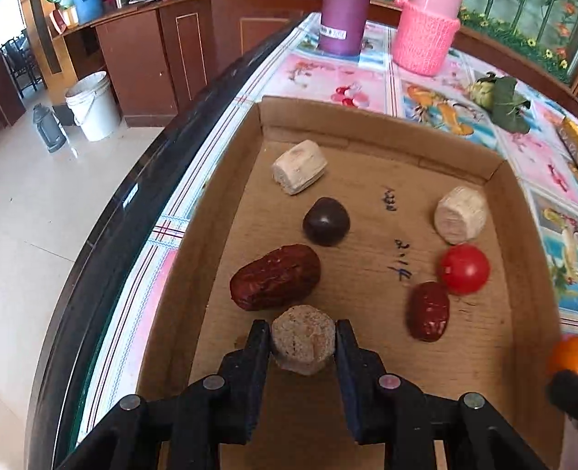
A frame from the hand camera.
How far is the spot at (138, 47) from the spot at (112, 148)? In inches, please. 24.3 in
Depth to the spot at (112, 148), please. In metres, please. 1.358 m
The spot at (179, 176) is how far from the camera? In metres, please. 0.196 m
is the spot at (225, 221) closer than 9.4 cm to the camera no
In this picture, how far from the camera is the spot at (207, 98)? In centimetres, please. 25.2 cm
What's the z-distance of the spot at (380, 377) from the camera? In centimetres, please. 7.5 cm
